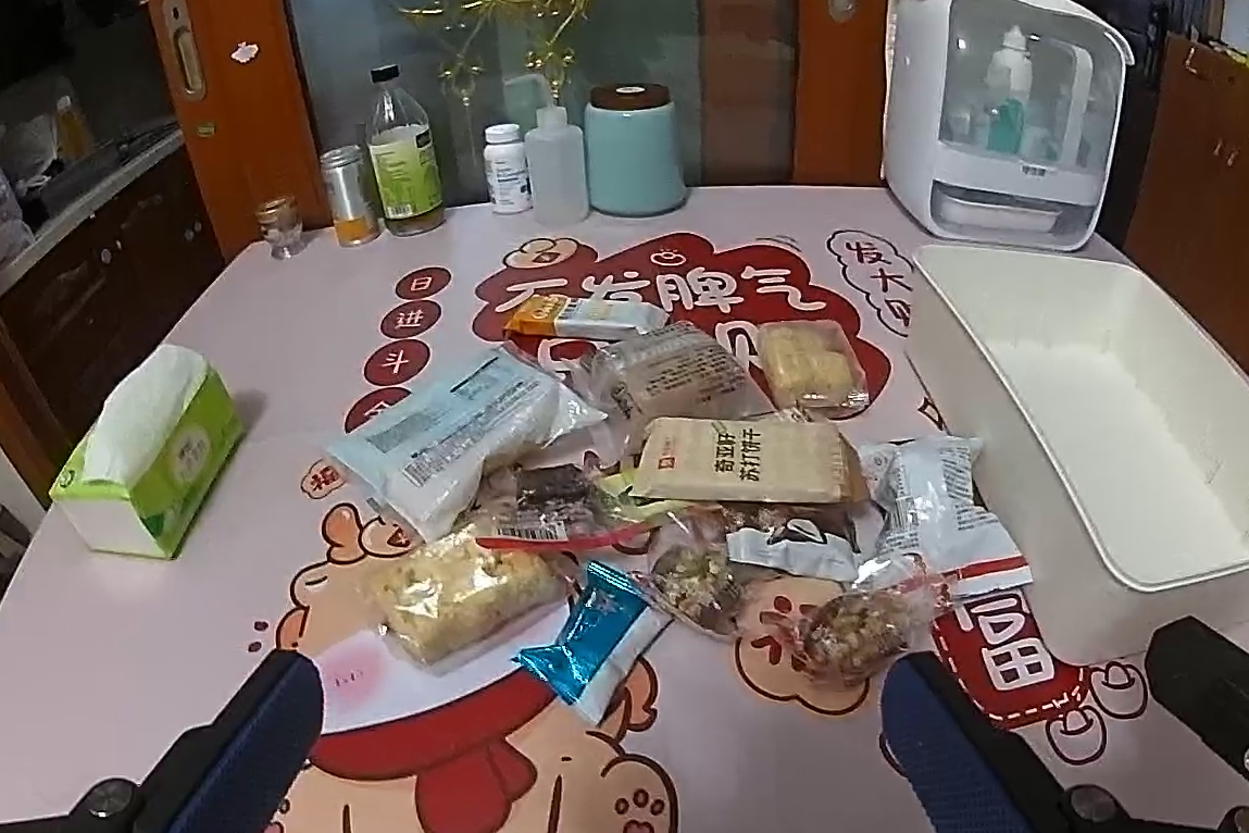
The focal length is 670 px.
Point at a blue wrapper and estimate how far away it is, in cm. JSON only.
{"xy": [595, 636], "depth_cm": 31.0}
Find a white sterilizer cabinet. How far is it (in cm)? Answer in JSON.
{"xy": [1002, 112], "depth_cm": 54.5}
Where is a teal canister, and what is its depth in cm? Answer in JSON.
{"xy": [635, 150], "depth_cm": 64.8}
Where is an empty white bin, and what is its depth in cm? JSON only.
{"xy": [1111, 427], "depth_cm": 41.1}
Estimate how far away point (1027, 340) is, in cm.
48.4
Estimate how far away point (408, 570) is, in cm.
33.9
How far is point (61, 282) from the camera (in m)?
1.113
